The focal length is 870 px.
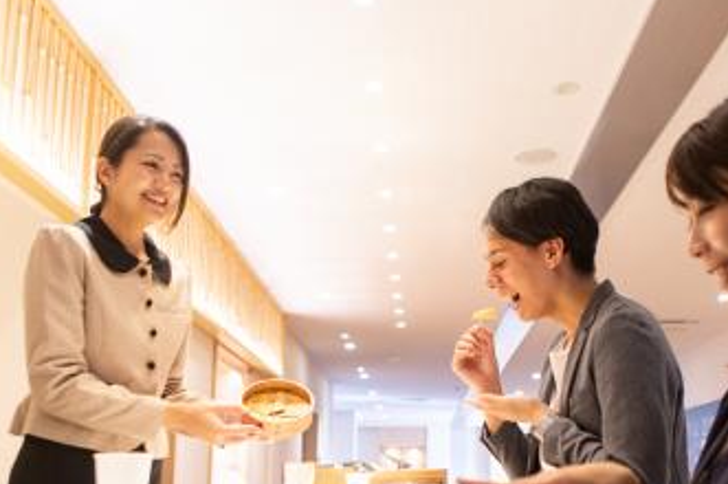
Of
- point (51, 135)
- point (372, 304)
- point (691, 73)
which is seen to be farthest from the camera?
point (372, 304)

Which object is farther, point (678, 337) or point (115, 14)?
point (678, 337)

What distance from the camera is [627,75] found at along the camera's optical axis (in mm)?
4895

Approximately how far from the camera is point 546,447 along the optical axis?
151 centimetres

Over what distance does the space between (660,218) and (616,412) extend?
5455 millimetres

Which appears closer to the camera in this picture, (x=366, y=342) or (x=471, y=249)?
(x=471, y=249)

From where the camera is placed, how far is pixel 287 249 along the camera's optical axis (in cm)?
824

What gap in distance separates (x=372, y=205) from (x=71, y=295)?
17.8ft

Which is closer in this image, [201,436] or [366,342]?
[201,436]

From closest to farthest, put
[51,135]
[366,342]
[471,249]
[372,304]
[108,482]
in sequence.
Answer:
[108,482] → [51,135] → [471,249] → [372,304] → [366,342]

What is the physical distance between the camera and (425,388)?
19705 millimetres

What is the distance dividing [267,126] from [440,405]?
2057 centimetres

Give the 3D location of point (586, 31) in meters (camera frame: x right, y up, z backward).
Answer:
(1.09, 1.02, -4.25)

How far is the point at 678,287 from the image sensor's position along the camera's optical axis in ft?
27.8

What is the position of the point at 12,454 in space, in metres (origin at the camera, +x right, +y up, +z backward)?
(-1.74, -1.06, -4.42)

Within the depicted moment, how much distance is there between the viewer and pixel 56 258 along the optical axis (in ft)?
5.19

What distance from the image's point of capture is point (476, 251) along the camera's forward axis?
8.32 meters

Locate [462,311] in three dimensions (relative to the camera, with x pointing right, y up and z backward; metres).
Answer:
(1.26, -0.88, -10.93)

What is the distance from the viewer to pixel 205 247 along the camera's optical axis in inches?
275

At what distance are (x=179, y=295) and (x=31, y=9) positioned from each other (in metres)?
2.58

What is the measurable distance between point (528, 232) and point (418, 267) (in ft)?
23.7

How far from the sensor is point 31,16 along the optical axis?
12.9 feet

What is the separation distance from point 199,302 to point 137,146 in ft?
15.9
